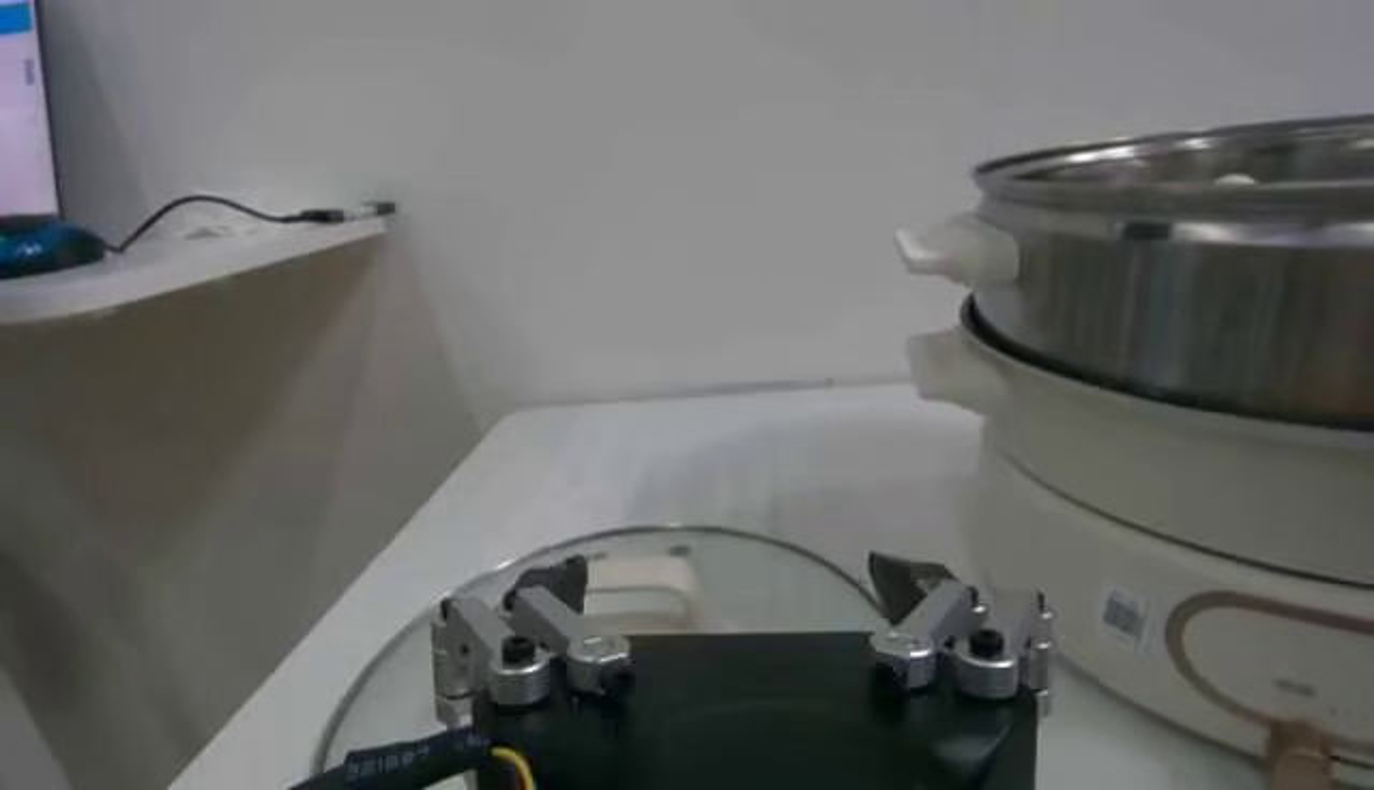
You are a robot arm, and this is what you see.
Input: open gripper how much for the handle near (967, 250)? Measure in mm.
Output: 44
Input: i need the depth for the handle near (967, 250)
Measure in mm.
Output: 304
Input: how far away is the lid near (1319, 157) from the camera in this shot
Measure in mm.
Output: 386
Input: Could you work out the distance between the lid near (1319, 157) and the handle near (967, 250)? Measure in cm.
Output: 25.1
